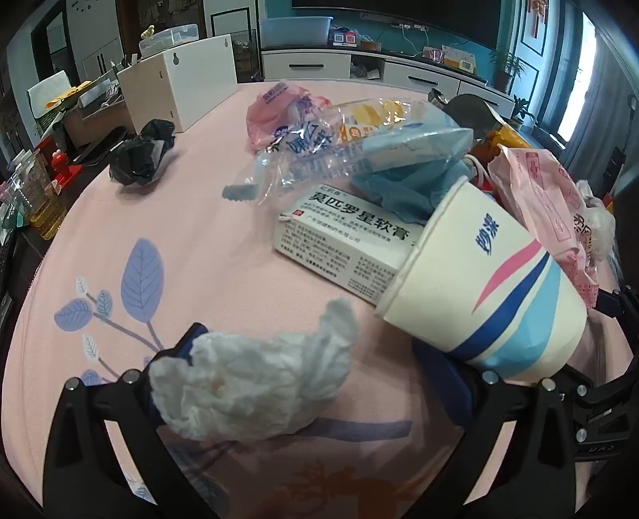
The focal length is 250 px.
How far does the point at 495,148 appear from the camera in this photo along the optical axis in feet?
0.449

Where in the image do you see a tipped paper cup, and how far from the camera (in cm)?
[487,292], 6.9 cm

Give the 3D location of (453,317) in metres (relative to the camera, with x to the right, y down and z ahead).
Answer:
(0.050, 0.021, 0.073)

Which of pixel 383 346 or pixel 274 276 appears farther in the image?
pixel 274 276

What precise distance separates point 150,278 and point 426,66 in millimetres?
1993

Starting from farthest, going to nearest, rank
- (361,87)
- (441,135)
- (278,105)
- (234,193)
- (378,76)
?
(378,76) > (361,87) > (278,105) > (234,193) > (441,135)

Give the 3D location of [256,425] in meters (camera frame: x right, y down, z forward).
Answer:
(-0.018, 0.058, 0.068)

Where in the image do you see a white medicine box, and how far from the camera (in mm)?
[343,240], 120 mm

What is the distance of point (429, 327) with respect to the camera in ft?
0.255

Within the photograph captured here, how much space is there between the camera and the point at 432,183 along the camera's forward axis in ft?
0.427

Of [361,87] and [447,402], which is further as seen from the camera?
[361,87]

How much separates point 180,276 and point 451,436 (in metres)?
0.177

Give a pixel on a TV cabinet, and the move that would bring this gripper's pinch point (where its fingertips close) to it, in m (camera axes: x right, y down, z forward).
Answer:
(399, 72), offset (0.641, -1.355, 1.162)

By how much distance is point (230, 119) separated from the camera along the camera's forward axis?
0.274m

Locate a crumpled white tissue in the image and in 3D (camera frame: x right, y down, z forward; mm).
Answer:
[255, 383], at (-16, 38, 65)

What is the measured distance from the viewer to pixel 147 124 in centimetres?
17.2

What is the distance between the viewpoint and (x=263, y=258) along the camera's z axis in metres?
0.143

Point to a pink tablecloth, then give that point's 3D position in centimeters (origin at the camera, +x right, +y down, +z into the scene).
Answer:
[223,247], at (-5.4, -0.6, 14.8)

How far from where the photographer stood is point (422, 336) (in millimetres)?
82

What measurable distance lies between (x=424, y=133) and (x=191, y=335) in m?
0.138

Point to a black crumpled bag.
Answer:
(141,154)

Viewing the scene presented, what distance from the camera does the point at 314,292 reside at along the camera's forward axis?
0.426 ft

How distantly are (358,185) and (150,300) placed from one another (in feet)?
0.468
